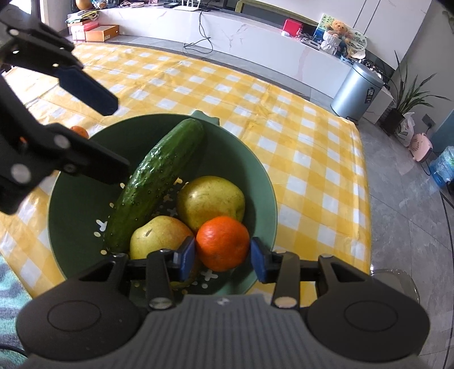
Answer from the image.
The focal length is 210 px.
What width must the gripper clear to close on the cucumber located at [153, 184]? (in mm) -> Around 38 mm.
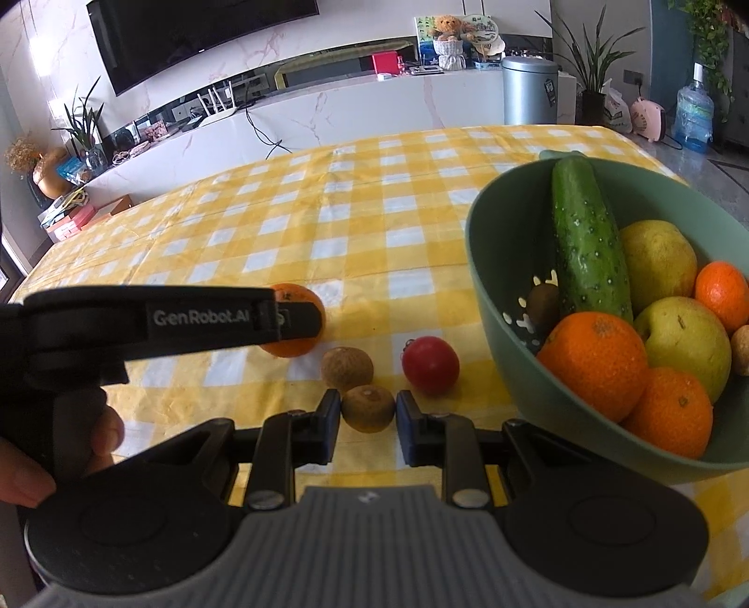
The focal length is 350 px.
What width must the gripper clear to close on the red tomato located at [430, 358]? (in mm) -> Around 29 mm.
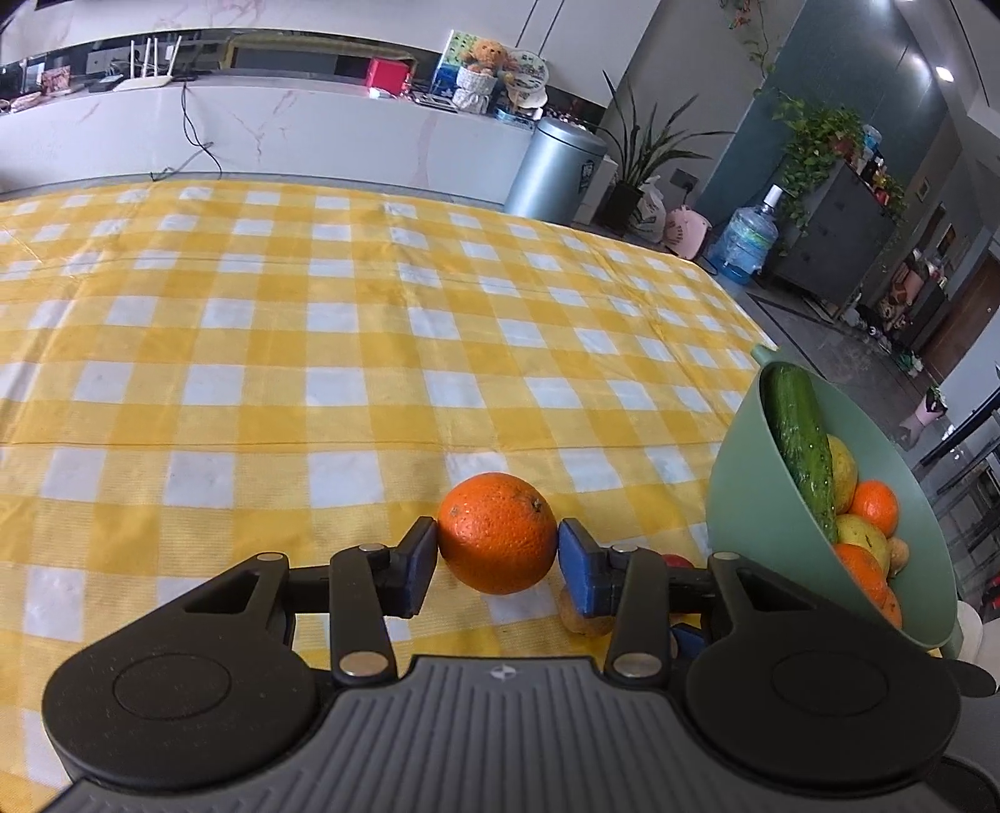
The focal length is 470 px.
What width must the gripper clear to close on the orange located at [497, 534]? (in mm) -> Around 38 mm.
